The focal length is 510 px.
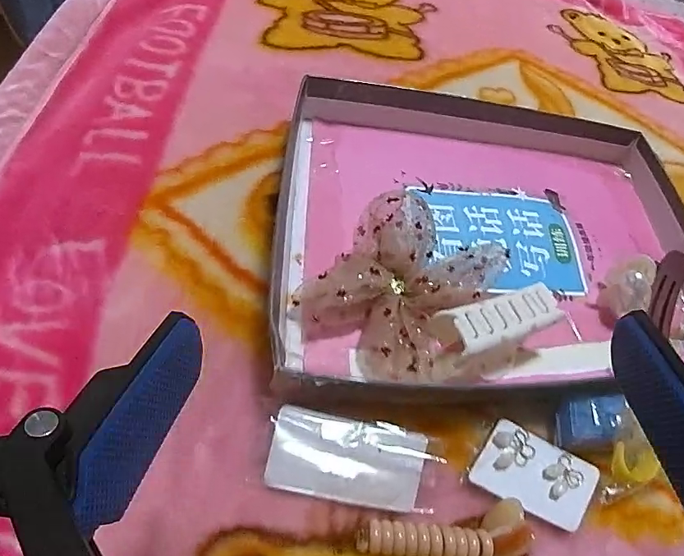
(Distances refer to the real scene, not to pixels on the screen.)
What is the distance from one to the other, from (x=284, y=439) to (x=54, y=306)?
151 millimetres

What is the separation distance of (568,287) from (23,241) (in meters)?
0.36

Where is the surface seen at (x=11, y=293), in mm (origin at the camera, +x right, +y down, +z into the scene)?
(-198, 19, 257)

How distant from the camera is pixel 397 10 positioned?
0.50m

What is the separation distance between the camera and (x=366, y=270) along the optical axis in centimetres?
26.6

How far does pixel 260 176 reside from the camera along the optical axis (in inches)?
13.26

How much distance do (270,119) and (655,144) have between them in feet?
1.27

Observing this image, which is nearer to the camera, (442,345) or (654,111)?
(442,345)

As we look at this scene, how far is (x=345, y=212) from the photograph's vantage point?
326mm

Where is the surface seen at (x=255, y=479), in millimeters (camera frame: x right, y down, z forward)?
(-42, 97, 226)

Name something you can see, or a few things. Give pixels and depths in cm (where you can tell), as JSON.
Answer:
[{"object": "pink blanket", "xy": [93, 167], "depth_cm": 31.7}, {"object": "beaded coil hair tie", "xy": [433, 541]}, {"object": "small blue packet", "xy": [594, 418], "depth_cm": 24.1}, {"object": "sheer bow", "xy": [397, 287], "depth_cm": 27.5}, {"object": "shallow box", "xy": [452, 106], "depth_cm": 36.7}, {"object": "white earring card", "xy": [534, 471], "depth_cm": 23.2}]

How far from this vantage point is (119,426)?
0.270ft

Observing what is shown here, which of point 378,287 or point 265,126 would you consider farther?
point 265,126

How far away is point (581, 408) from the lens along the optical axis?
0.24m

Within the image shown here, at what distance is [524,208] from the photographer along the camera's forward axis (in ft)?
1.14

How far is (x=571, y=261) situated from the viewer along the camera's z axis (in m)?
0.33

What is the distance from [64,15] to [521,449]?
0.47 metres
